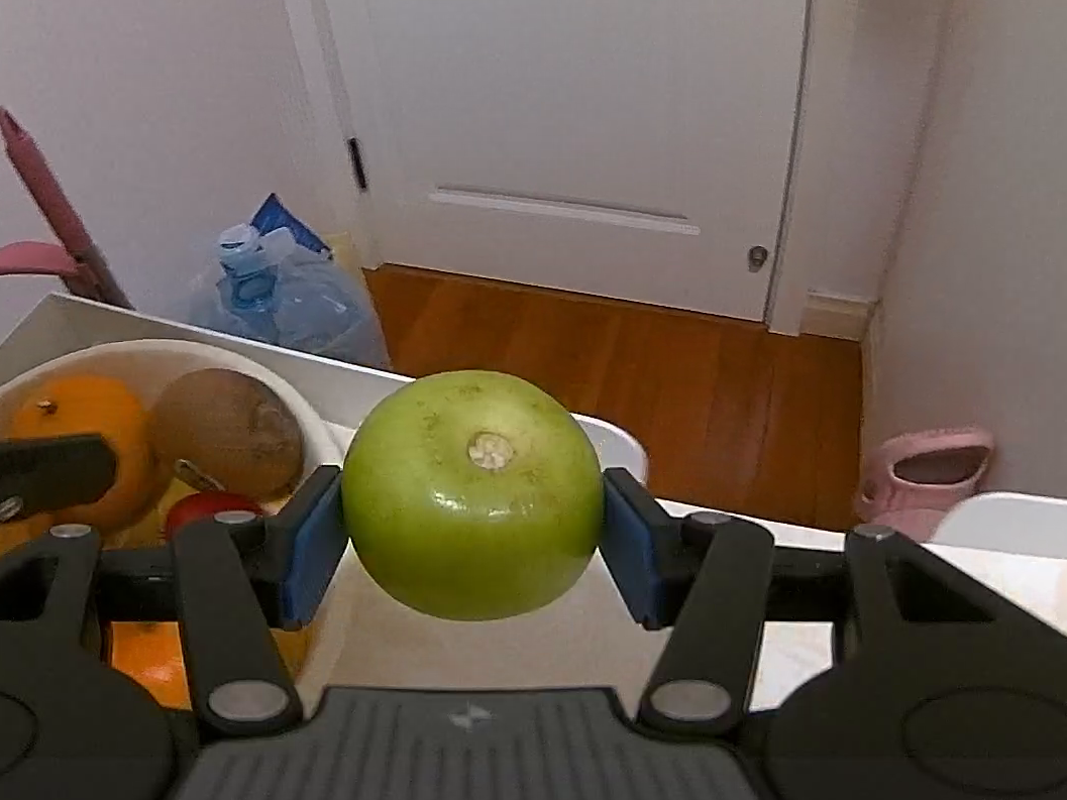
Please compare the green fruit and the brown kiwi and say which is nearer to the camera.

the green fruit

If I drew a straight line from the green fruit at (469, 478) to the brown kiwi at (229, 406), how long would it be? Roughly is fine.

6 inches

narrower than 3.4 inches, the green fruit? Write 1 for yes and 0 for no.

1

